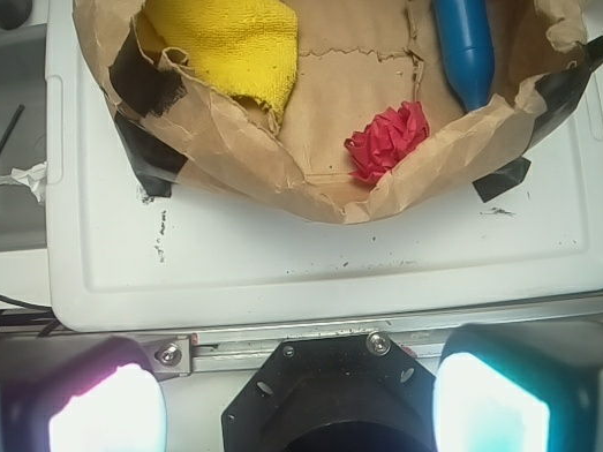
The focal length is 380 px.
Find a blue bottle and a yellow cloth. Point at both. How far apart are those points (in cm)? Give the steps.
Blue bottle: pixel (465, 37), depth ≈ 23.6 cm
Yellow cloth: pixel (228, 29), depth ≈ 24.7 cm
Offset across the image ≈ 15.3 cm
Depth offset = 24.7 - 23.6 = 1.1 cm
Straight-line distance = √(offset across the image² + depth offset²) = √(15.3² + 1.1²) = 15.3 cm
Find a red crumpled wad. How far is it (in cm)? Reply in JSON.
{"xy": [389, 138], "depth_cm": 21.8}
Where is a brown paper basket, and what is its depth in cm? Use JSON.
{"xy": [325, 200], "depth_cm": 12.9}
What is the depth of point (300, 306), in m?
0.252
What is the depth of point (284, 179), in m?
0.134
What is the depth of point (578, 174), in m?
0.250
